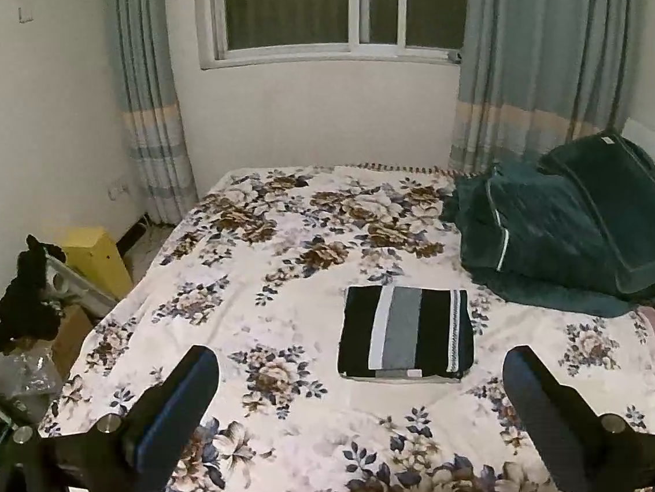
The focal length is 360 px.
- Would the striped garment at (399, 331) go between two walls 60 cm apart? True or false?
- true
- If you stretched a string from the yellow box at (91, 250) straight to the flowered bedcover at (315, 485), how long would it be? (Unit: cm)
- 145.0 cm
